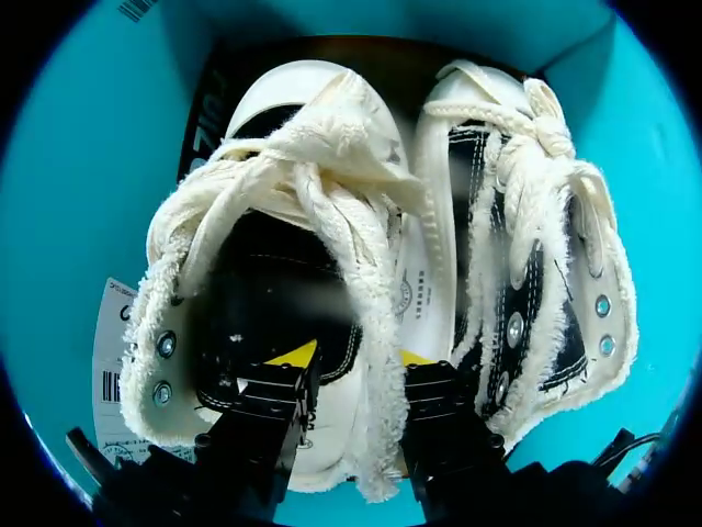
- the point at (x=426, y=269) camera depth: 13.7 cm.
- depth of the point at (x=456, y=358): 9.0 cm.
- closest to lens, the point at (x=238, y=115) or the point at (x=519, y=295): The point at (x=519, y=295).
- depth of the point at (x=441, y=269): 10.6 cm.
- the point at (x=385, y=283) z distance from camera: 5.4 cm.
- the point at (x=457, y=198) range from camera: 9.0 cm.
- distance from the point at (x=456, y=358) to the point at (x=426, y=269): 6.0 cm.
